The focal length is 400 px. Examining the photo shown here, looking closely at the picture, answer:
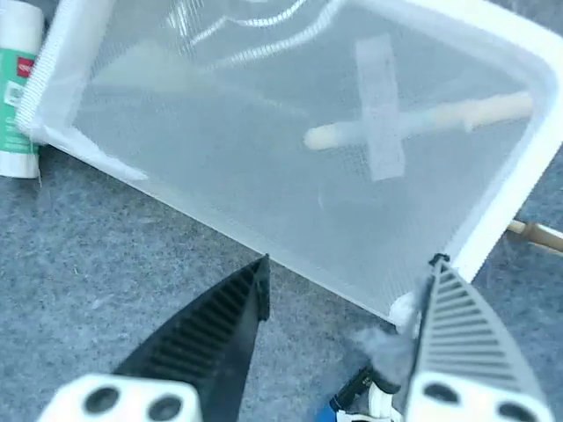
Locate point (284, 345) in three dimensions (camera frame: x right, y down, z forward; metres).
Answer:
(0.004, 0.079, 0.223)

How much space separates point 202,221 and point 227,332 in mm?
120

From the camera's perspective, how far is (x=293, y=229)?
0.215m

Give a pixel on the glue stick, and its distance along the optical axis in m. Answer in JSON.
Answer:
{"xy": [16, 88], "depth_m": 0.201}

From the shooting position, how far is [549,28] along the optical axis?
19.8cm

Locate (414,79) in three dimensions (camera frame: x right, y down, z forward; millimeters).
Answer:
(69, -64, 203)

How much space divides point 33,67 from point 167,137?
0.243ft

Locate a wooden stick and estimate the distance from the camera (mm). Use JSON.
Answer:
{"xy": [422, 121], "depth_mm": 205}

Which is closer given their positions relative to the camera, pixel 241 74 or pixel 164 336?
pixel 164 336

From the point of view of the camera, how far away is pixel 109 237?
0.216m

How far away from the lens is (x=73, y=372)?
227 millimetres

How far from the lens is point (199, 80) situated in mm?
204

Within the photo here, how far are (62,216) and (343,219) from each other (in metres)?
0.151

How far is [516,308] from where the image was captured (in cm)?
21.9

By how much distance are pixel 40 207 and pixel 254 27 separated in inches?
5.81

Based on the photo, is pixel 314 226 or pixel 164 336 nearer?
pixel 164 336

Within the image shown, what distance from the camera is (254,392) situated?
226mm

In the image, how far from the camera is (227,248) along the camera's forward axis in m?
0.217

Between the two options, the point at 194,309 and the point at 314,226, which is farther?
the point at 314,226
